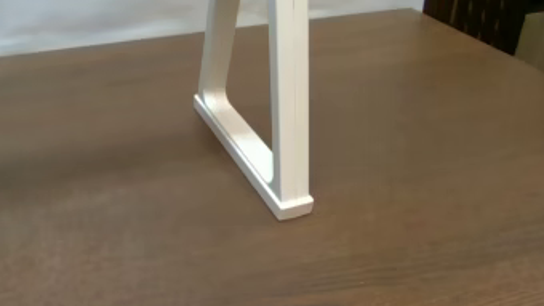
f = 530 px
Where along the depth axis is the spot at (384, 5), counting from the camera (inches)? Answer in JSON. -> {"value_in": 29.9}
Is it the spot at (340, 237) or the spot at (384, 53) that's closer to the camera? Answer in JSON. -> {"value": "spot at (340, 237)"}
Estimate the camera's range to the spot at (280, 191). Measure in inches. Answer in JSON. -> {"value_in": 14.2}
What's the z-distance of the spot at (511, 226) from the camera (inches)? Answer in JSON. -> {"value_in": 15.1}
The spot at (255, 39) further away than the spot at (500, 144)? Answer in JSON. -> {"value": true}
